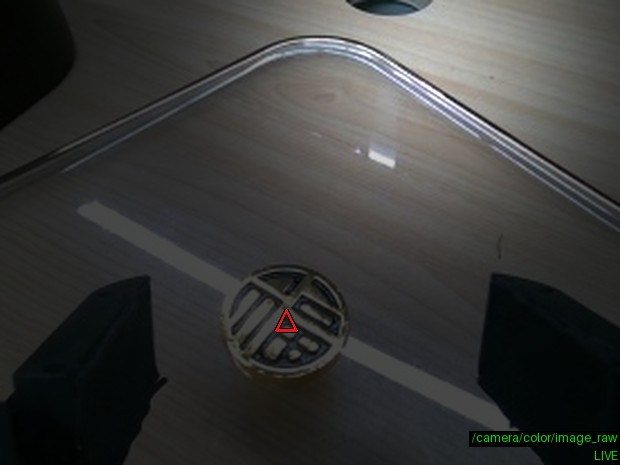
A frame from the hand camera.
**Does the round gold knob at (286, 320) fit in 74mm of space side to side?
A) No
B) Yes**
B)

